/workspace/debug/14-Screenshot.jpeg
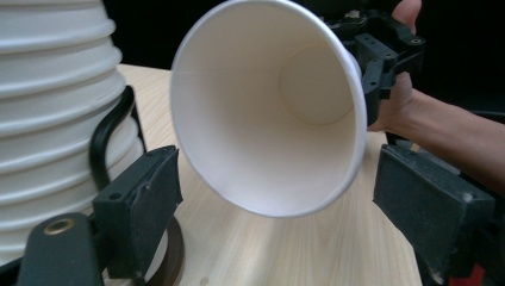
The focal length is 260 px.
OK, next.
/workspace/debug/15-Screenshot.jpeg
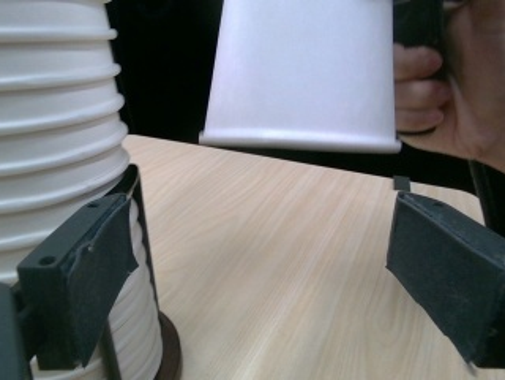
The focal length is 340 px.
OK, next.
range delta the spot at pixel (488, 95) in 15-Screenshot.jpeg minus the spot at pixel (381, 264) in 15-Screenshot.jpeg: -11.9 cm
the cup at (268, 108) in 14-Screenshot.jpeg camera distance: 16.2 cm
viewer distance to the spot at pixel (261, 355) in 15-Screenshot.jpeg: 22.1 cm
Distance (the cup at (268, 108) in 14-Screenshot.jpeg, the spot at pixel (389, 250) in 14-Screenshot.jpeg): 15.9 cm
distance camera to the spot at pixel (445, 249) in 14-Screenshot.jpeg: 5.7 cm
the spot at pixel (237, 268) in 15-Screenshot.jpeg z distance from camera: 30.2 cm
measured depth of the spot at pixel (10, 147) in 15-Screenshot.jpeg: 10.5 cm
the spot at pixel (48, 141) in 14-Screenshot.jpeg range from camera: 9.7 cm
